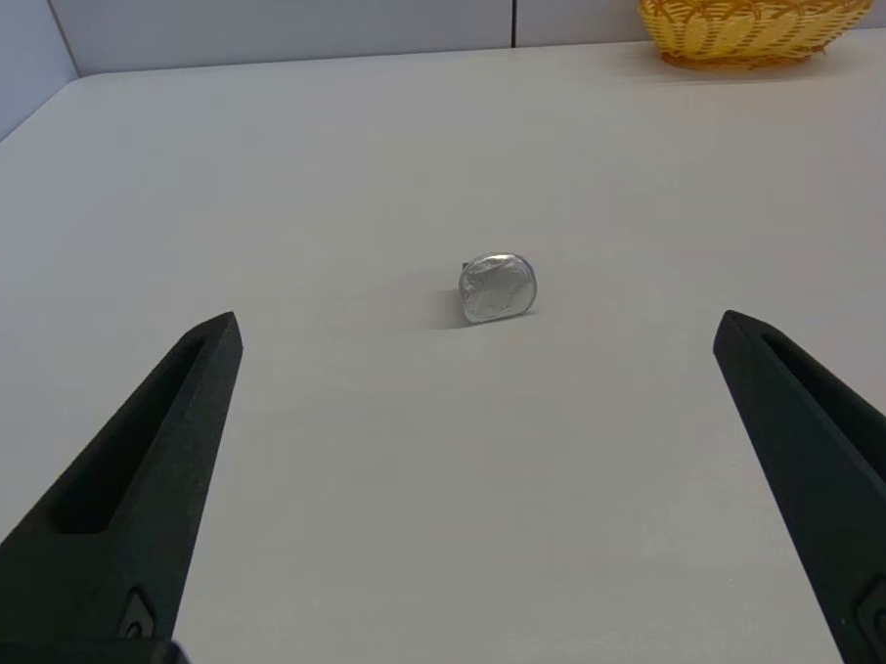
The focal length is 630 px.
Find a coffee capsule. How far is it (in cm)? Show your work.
Pixel: (497, 288)
Opposite edges: (460, 292), (536, 280)
Size in the image = √((536 − 460)² + (292 − 280)²) = 77 px
Real size ≈ 3.5 cm
Depth = focal length × real size ÷ size in the image = 630 × 3.5 ÷ 77 = 28.6 cm
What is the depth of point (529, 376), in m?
0.260
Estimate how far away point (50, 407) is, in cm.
26.2
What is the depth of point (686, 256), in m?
0.318
